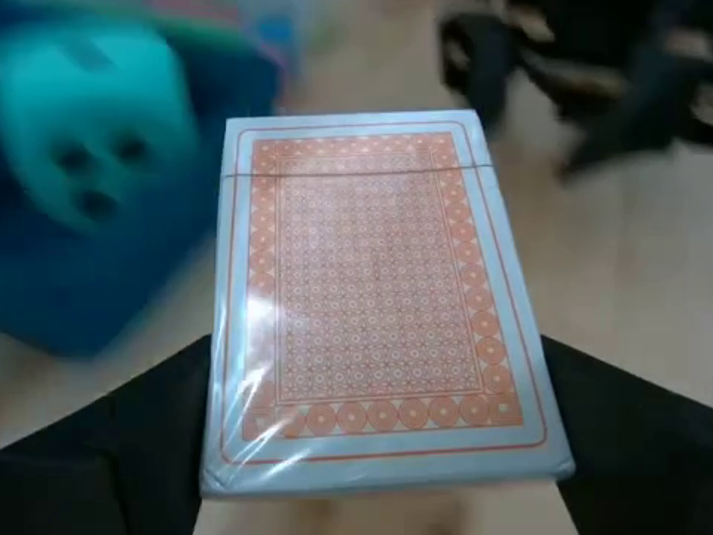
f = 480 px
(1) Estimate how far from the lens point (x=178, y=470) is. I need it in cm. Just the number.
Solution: 7.5
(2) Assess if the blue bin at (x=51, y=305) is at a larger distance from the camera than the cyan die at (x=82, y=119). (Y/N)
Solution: N
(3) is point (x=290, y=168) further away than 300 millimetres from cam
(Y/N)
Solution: N
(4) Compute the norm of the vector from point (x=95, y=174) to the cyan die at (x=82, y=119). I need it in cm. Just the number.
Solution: 2.8
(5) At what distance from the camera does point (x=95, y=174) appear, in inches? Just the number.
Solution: 8.7
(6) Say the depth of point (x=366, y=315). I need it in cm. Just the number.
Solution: 9.3
